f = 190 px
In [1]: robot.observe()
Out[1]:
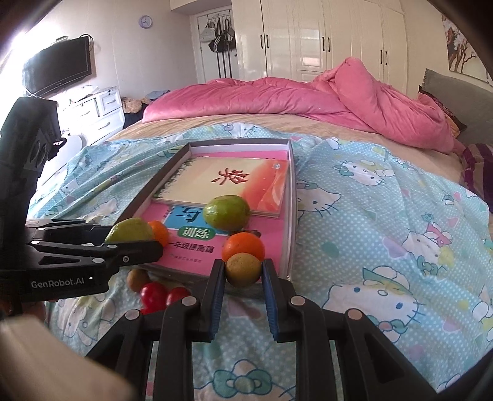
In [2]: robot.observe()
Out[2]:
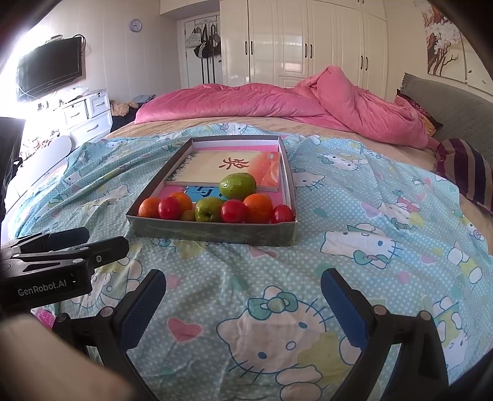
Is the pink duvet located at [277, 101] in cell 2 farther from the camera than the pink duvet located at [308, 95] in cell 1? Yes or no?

Yes

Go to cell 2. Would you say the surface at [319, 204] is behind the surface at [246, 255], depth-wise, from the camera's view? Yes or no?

Yes

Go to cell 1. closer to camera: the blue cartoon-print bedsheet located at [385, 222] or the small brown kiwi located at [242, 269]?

The small brown kiwi

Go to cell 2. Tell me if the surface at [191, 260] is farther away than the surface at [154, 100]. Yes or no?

No

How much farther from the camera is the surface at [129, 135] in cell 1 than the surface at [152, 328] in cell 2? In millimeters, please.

524 mm

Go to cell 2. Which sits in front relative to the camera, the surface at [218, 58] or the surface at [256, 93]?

The surface at [256, 93]

